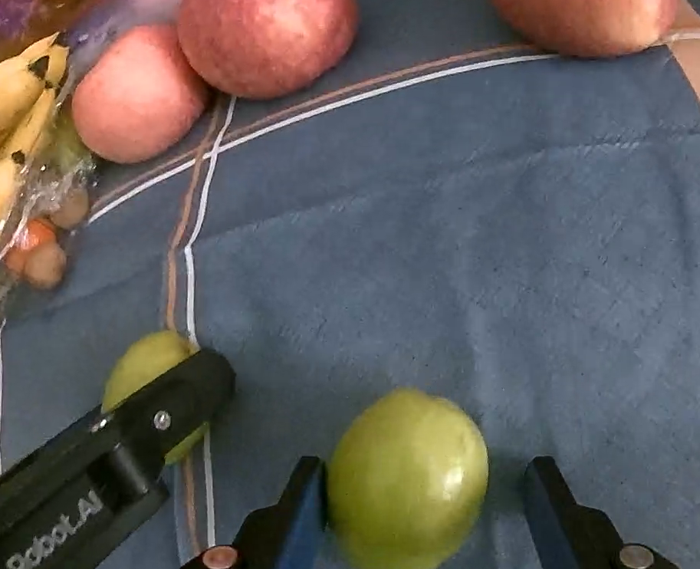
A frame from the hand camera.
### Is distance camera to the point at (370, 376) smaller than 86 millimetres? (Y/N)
N

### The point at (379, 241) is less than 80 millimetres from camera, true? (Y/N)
N

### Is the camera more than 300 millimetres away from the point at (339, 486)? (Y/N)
N

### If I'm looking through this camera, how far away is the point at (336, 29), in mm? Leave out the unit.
175

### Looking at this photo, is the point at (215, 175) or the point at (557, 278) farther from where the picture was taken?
point at (215, 175)

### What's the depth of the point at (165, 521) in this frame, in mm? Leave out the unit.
157

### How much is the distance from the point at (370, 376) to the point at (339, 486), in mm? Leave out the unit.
39

